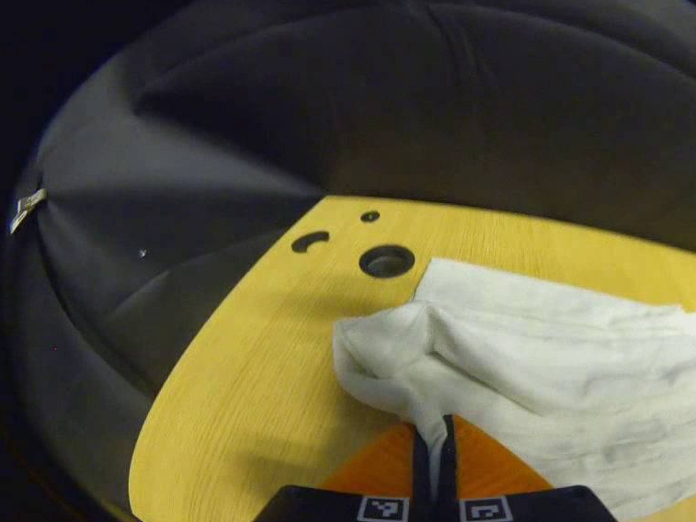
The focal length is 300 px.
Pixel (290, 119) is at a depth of 266 mm.
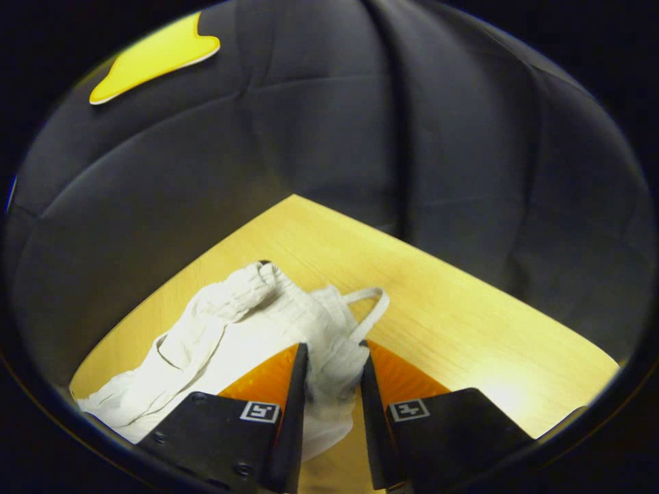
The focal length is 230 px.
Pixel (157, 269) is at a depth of 314 mm.
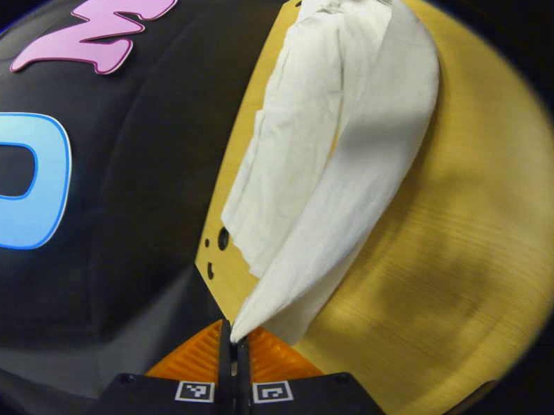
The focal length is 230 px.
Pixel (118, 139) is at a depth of 302 mm.
